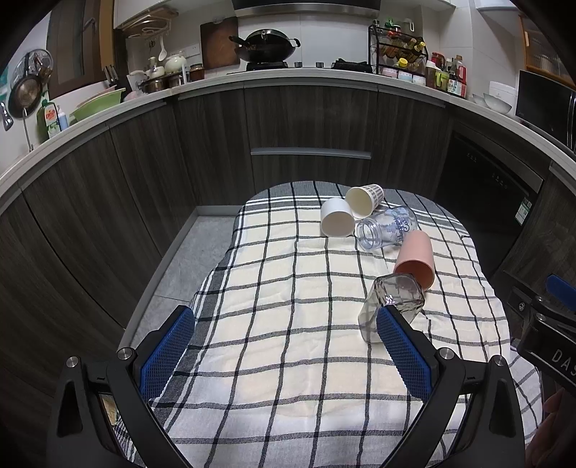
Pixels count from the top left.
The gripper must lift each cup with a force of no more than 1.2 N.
- At what distance from the camera does the spot at pixel (251, 194) appear? I need it in cm. A rough figure will do.
- From where the picture was taken, the spot at pixel (251, 194) is about 118 centimetres away.
- What's the distance to the spot at pixel (298, 365) from the camera position? I need it in cm. A rough figure will do.
- From where the picture was taken, the spot at pixel (298, 365) is about 26 centimetres away.
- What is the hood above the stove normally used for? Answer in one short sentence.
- It draws away smoke, steam and smells from cooking.
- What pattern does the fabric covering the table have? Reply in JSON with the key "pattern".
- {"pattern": "checked grid of dark lines"}
- Checking: how far is the spot at pixel (212, 288) from my camera right now? I need it in cm. A rough figure will do.
- The image puts the spot at pixel (212, 288) at a depth of 36 centimetres.
- Relative to the camera, is the cloth at (288, 342) nearer than the spot at pixel (338, 140)?
- yes
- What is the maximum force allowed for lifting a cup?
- 1.2 N
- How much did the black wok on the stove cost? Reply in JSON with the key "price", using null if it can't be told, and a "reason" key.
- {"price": null, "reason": "The photo does not show what the wok cost."}
